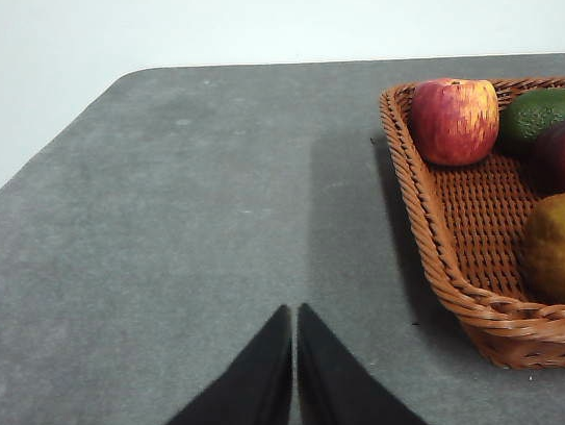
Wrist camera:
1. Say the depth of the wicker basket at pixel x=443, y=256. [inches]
8.8 inches
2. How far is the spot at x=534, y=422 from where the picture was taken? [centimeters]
21.9 centimeters
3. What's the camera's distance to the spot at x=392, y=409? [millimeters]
76 millimeters
